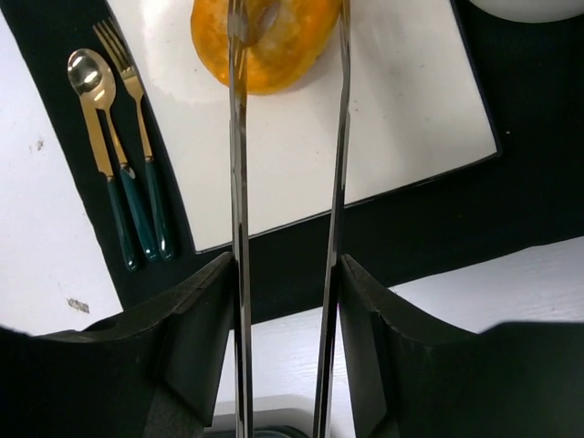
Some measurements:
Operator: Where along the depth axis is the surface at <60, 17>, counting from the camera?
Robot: ~12.0 in
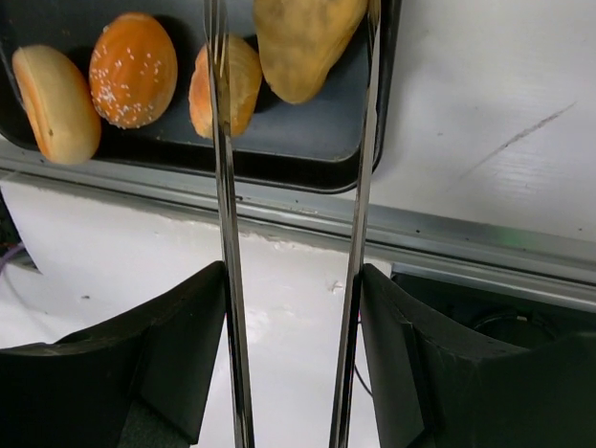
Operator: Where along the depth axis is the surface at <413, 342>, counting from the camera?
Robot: ~2.9 in
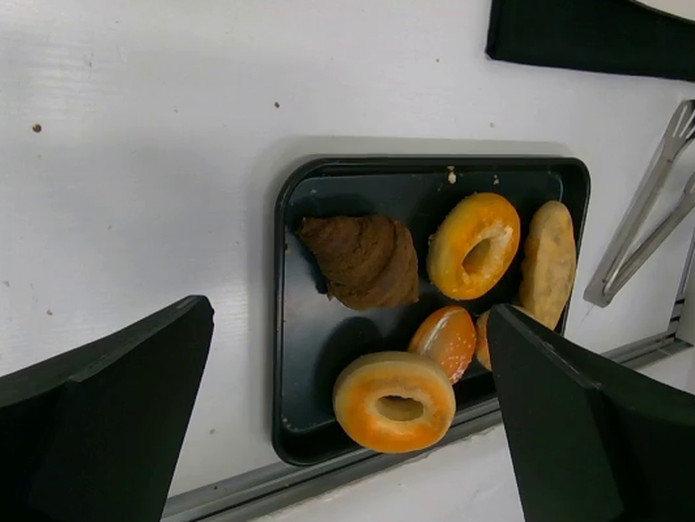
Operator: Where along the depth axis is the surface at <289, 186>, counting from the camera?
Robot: ~13.2 in
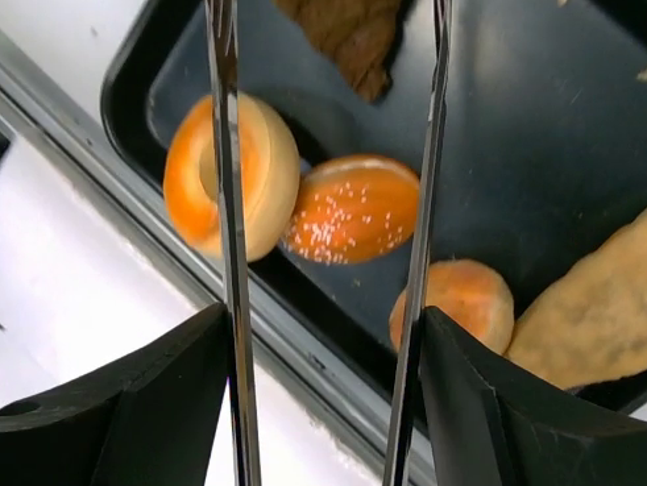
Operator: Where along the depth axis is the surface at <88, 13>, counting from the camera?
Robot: ~12.9 in
